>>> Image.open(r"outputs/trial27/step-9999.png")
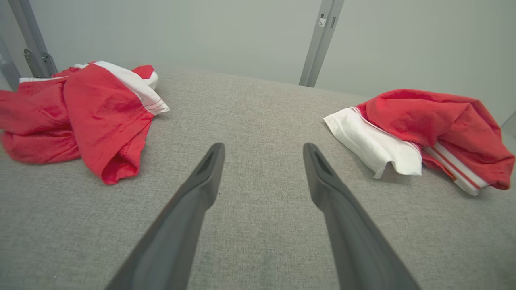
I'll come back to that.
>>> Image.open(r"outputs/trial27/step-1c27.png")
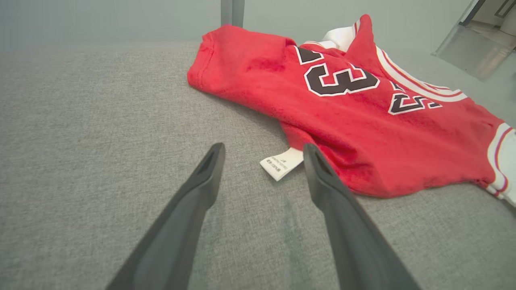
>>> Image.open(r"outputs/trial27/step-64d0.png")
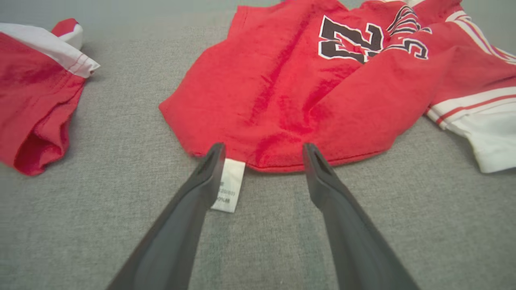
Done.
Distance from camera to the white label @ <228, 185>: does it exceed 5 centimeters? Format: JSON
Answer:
{"value": true}
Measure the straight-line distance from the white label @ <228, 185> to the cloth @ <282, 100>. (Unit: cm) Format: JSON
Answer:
{"value_cm": 8.7}
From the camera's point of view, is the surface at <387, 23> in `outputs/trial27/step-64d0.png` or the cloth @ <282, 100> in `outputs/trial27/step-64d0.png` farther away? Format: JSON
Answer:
{"value": "surface at <387, 23> in `outputs/trial27/step-64d0.png`"}
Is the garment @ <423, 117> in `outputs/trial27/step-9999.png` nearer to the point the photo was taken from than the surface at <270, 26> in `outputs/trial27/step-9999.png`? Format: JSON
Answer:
{"value": true}
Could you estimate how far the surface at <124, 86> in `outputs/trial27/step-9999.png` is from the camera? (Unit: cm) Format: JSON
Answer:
{"value_cm": 23.2}
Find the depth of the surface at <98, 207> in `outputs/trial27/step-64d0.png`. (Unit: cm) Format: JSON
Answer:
{"value_cm": 12.3}
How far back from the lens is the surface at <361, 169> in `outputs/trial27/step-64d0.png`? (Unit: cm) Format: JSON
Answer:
{"value_cm": 13.8}
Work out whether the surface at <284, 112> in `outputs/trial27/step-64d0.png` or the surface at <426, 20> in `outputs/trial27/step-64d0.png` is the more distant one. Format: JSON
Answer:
{"value": "surface at <426, 20> in `outputs/trial27/step-64d0.png`"}
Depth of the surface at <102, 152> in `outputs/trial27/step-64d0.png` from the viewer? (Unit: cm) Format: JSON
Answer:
{"value_cm": 14.5}
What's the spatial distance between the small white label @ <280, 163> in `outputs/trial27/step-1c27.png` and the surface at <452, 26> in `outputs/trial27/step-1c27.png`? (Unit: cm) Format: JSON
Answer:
{"value_cm": 121.0}
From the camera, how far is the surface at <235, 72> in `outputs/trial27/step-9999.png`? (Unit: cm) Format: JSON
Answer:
{"value_cm": 74.9}
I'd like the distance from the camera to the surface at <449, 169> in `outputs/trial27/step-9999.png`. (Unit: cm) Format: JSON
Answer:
{"value_cm": 24.6}
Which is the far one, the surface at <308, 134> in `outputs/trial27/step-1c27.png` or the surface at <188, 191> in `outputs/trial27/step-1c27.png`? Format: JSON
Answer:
{"value": "surface at <308, 134> in `outputs/trial27/step-1c27.png`"}
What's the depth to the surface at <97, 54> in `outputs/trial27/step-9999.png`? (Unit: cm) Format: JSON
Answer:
{"value_cm": 71.1}
